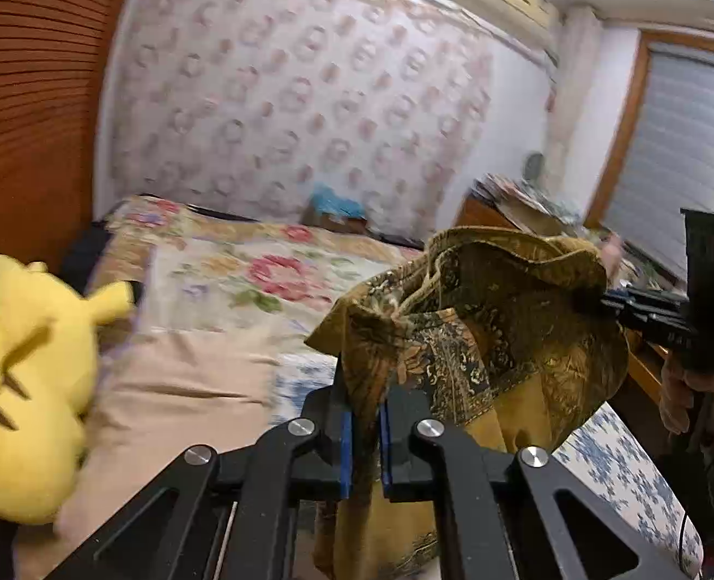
- the depth at the floral quilt at (266, 275)? If something is missing from the image, reply None.
- ~1.01 m
- From the camera's point of view, is the spot at (289, 220) or the spot at (511, 517) farther away?
- the spot at (289, 220)
- Work out how far the spot at (186, 72) is from the camera's viewpoint.
- ~1.36 m
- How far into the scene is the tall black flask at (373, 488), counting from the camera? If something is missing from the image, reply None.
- None
